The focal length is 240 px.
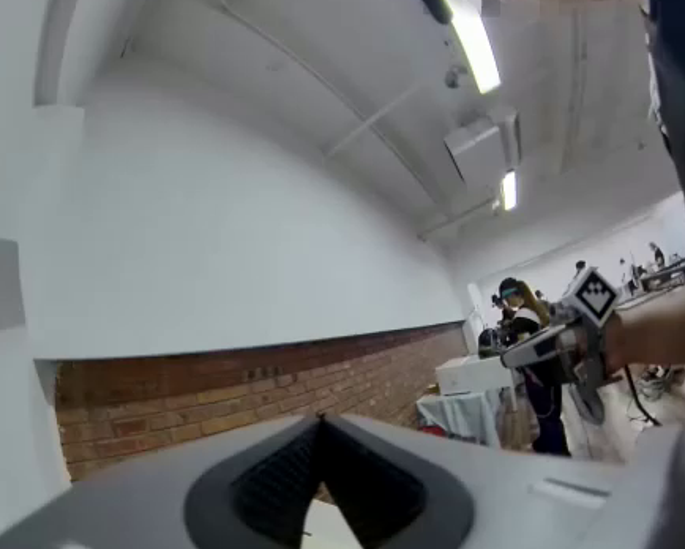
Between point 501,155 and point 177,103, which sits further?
point 501,155

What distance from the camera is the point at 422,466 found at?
0.058 m

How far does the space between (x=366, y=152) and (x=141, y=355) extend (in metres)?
2.531

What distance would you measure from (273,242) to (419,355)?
1.989 m

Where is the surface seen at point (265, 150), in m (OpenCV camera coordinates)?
(-0.474, -0.812, 1.410)

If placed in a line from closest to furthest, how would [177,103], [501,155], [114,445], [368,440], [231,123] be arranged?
[368,440], [114,445], [177,103], [231,123], [501,155]

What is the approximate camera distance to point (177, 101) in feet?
3.151

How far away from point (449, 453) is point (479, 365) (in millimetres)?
2092

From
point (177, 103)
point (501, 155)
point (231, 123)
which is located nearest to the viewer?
point (177, 103)

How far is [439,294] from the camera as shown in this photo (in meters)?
3.458

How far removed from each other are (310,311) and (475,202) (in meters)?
4.189

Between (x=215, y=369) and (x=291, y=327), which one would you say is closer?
(x=215, y=369)

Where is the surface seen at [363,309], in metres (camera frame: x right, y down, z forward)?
(0.143, 0.233, 1.560)

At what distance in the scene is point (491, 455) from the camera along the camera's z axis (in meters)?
0.059

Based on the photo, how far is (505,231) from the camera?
14.597 feet

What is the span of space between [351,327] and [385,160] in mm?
2015

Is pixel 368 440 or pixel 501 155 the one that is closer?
pixel 368 440

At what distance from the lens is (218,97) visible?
1254mm

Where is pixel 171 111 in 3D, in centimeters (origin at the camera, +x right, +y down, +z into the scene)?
(-83.1, -86.2, 90.8)

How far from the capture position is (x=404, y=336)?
7.466ft

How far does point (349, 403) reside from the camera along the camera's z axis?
51.91 inches

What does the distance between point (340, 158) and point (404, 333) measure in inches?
74.50

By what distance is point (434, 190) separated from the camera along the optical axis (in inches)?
141.05
